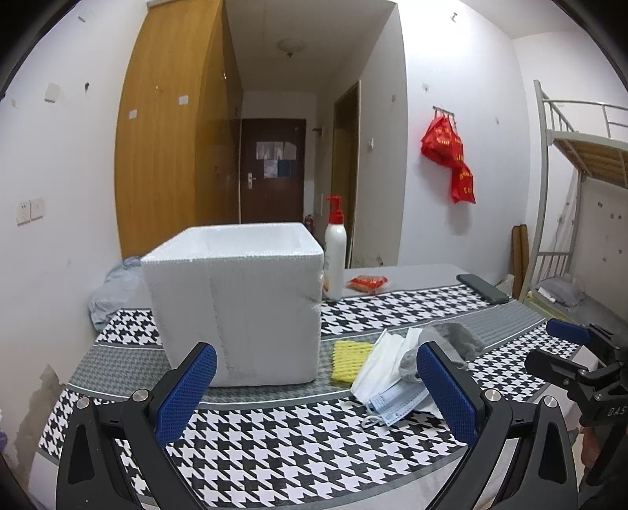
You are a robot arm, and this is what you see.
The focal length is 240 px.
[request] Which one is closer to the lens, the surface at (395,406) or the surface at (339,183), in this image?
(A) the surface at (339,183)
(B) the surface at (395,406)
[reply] (B) the surface at (395,406)
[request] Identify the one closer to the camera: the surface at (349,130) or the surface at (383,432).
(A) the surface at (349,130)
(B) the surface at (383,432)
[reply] (B) the surface at (383,432)
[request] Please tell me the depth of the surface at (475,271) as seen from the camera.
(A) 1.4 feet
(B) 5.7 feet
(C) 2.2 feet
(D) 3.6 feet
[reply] (B) 5.7 feet
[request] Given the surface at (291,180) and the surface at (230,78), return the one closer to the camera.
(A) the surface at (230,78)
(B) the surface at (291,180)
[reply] (A) the surface at (230,78)
